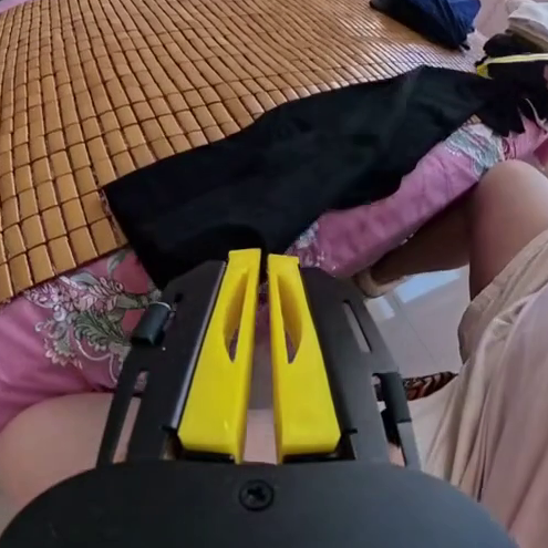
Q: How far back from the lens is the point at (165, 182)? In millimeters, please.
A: 347 millimeters from the camera.
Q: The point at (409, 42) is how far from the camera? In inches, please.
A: Around 26.9 inches.
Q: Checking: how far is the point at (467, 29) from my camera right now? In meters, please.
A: It's roughly 0.717 meters from the lens.
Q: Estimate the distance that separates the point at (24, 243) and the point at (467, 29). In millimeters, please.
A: Estimated: 1297 millimeters.
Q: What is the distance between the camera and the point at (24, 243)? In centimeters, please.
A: Close to 28.9 centimeters.
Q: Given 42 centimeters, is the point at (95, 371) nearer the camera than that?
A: Yep
